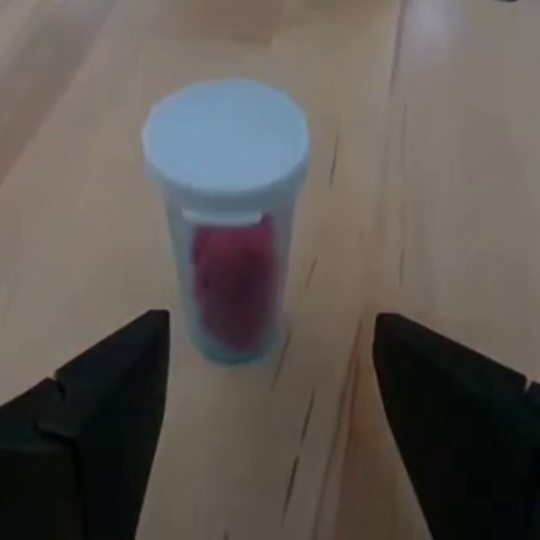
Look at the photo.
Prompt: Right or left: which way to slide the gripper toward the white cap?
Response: left

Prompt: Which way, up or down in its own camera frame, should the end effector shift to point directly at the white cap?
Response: up

